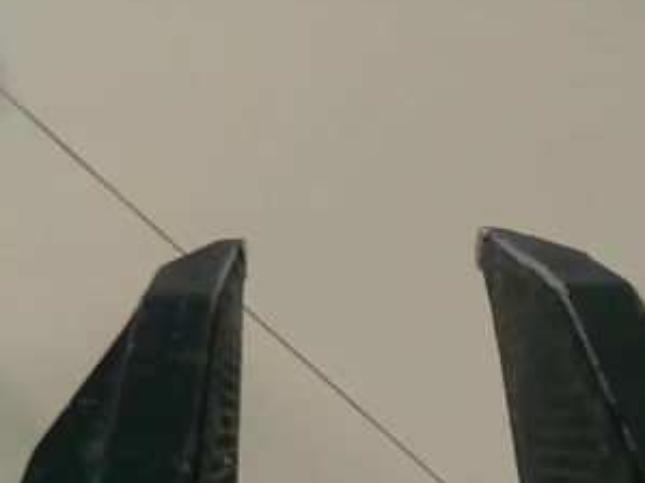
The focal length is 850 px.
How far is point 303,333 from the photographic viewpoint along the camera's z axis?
1.153ft

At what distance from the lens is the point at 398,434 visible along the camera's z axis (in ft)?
1.011

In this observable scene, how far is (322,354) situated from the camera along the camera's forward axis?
0.342m

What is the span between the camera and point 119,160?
45.6 centimetres

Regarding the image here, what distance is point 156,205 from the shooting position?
42.5 centimetres

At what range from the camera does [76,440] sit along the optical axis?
0.217 ft

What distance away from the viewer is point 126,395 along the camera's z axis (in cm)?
6.8

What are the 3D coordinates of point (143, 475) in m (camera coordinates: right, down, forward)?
(-0.013, 0.017, 0.062)

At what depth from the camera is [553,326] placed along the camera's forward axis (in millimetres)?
78

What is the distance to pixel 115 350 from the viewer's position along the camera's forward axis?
0.074 metres
